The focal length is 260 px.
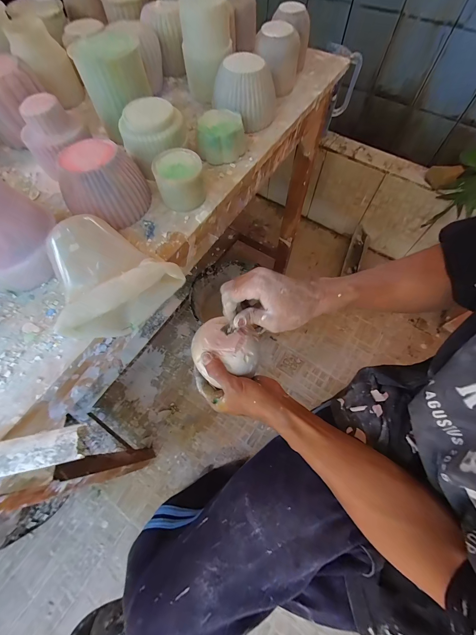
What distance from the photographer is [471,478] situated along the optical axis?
223 mm

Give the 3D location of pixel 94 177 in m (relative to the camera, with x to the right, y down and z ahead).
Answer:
(-0.168, -0.165, 0.302)

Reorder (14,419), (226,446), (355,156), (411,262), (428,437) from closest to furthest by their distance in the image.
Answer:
(14,419)
(428,437)
(411,262)
(226,446)
(355,156)

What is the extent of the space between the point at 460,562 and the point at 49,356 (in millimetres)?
462

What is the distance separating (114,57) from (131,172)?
0.511 ft

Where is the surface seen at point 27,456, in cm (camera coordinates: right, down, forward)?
(-18.5, 12.2, 22.7)

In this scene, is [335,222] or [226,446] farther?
[335,222]

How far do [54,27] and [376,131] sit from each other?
4.692ft

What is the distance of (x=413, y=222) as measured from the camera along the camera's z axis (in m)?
1.051

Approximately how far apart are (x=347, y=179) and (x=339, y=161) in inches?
3.17

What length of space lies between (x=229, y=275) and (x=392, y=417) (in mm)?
744

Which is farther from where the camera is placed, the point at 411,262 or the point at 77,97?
the point at 77,97

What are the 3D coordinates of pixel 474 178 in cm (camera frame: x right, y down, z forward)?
(74.2, -43.5, 80.6)

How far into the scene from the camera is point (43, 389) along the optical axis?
0.269 metres

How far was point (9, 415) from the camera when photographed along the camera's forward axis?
0.846 feet

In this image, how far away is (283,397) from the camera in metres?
0.355

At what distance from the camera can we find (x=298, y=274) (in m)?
1.206

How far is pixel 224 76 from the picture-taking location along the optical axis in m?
0.396

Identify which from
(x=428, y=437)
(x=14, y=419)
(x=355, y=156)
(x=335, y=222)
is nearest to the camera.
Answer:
(x=14, y=419)

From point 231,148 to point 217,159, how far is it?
26 mm

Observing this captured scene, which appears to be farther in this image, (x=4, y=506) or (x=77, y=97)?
(x=77, y=97)

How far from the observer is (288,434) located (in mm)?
329

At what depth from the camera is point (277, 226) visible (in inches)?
53.06
